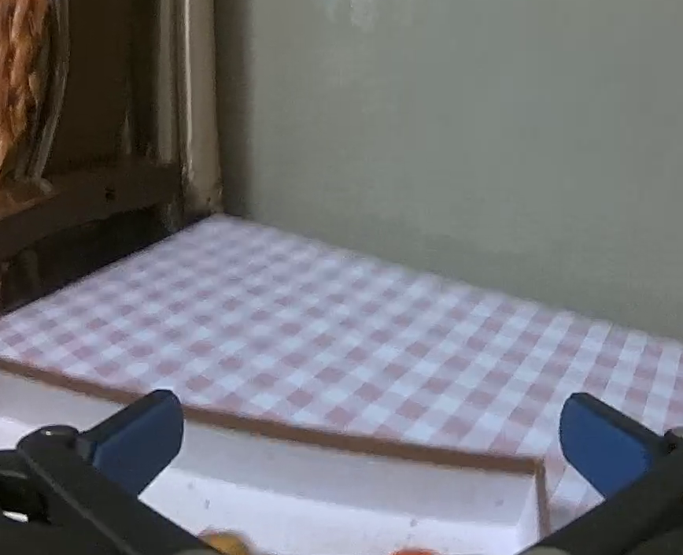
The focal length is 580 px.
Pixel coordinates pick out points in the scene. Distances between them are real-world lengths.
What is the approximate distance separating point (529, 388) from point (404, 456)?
0.463 ft

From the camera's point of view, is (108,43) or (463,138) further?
(108,43)

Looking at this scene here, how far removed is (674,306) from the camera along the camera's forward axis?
1.367ft

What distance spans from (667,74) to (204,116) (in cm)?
46.0

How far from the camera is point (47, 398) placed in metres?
0.283

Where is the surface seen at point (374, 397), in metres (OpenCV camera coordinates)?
(0.020, 0.072, 0.346)

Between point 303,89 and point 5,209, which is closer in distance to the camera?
point 5,209

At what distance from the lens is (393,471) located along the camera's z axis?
0.799ft

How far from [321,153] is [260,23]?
0.158m

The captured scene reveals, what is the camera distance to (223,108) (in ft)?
2.114

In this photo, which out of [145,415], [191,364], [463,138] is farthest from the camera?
[463,138]

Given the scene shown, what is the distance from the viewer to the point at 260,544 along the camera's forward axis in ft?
0.781

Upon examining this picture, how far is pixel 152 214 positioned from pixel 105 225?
2.50 inches

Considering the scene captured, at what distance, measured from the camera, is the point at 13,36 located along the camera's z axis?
529 millimetres

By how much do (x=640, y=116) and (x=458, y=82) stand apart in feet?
0.514

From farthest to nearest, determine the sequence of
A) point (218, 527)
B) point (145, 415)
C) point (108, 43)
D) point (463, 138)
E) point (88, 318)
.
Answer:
1. point (108, 43)
2. point (463, 138)
3. point (88, 318)
4. point (218, 527)
5. point (145, 415)

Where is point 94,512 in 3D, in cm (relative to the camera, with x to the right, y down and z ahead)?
(-3.2, 3.0, 6.7)

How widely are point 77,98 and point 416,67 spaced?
1.102ft

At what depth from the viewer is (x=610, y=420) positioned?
0.106 meters

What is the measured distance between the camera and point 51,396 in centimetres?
28.2

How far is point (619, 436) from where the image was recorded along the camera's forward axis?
10.0 cm

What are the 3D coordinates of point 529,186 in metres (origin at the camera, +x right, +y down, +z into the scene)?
(0.155, -0.075, 0.464)

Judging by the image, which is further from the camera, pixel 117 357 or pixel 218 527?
pixel 117 357
